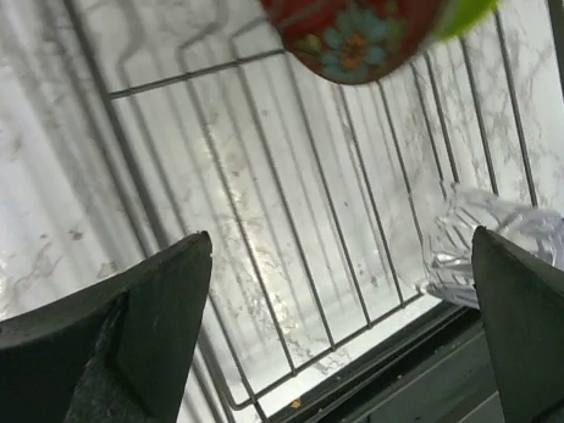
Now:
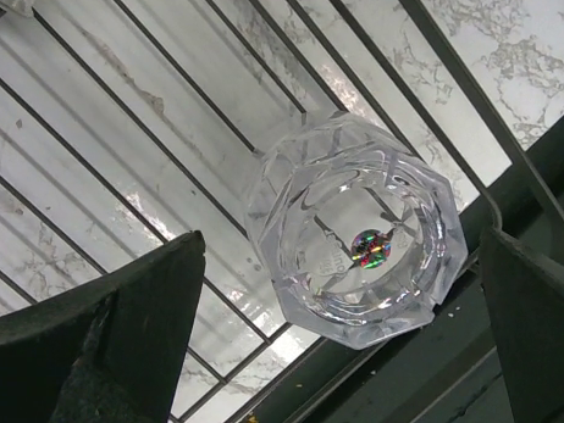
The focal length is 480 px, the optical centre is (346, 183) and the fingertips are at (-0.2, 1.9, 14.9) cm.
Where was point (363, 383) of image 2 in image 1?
[391, 383]
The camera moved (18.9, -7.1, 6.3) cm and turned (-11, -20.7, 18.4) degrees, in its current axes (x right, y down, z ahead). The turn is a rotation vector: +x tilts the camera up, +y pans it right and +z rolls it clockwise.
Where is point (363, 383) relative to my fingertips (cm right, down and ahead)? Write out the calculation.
Match in image 1: (391, 383)
Lens distortion: small
With the camera's turn undone = (391, 383) rotated by (11, 20.7, -18.4) degrees = (623, 246)
Shift in x = 623 - 363 = 260 px
Pixels from centre = 623 - 346 = 277 px
Depth = (focal length · move right - pixels from centre · move ahead) / shift = (480 · 18.9 - 277 · 6.3) / 260 = (9072 - 1745.1) / 260 = 7326.9 / 260 = 28.2 cm
Right of the camera = (x - centre x) · depth / focal length = (363 - 346) · 28.2 / 480 = 1.0 cm
Down from the camera = (y - centre y) · depth / focal length = (383 - 183) · 28.2 / 480 = 11.8 cm
Offset = (right, down, depth) - fingertips = (1.0, 11.8, 28.2) - (-0.2, 1.9, 14.9) = (1.2, 9.9, 13.3) cm
Between the fingers? no
